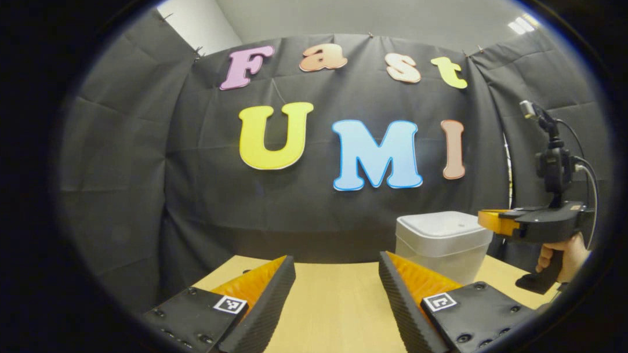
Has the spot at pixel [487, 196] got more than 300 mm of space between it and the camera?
yes

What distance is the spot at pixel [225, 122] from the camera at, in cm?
83.1 cm

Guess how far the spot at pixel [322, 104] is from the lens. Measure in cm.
80.0 cm

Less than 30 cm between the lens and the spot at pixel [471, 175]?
no

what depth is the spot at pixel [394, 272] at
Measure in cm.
10.8 cm

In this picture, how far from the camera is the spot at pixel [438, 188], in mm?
719 mm

